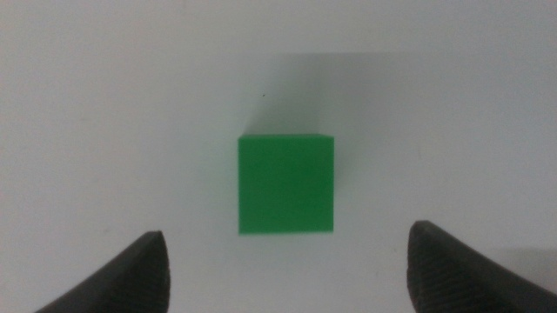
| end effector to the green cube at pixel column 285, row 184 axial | 2.9 inches |
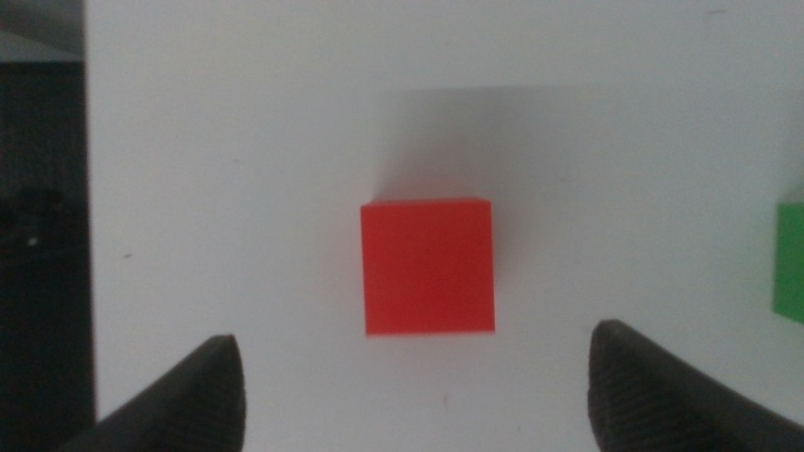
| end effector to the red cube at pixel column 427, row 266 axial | 3.5 inches |
